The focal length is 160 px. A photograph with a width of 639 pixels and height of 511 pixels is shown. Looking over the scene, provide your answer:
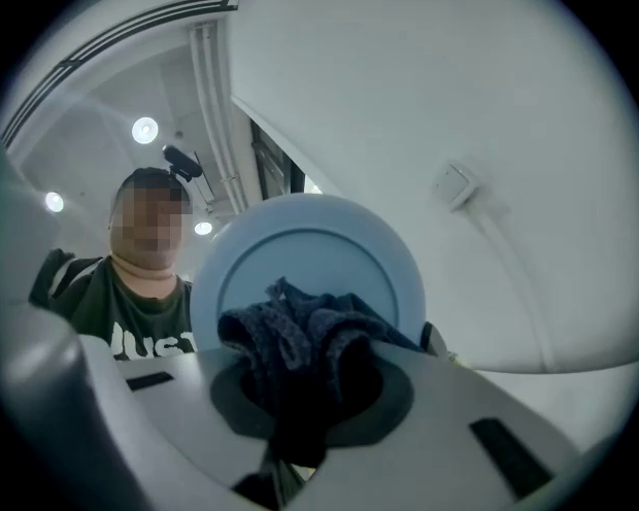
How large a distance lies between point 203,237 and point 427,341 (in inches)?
217.16

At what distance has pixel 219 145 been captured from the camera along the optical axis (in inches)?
98.60

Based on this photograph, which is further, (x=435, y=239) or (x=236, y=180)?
(x=236, y=180)

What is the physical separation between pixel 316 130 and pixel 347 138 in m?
0.212

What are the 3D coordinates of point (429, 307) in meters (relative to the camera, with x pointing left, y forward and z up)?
(-0.370, 0.448, -0.176)

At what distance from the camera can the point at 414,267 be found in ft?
0.426

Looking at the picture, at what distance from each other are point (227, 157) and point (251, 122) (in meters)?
0.956

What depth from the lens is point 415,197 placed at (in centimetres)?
36.8

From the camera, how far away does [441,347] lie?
112mm

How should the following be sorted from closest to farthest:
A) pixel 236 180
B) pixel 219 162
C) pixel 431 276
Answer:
pixel 431 276
pixel 219 162
pixel 236 180

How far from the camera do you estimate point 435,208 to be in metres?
0.334

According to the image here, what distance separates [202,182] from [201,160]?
60.0 centimetres

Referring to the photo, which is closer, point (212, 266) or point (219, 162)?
point (212, 266)

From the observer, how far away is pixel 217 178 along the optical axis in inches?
136.69

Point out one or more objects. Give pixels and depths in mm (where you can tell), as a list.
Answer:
- cloth (306,345)
- blue plate (316,247): 129 mm

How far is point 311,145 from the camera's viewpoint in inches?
26.24

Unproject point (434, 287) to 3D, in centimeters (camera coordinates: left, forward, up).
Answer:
(-35.4, 41.2, -10.1)

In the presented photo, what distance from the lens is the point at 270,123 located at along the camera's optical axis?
943mm
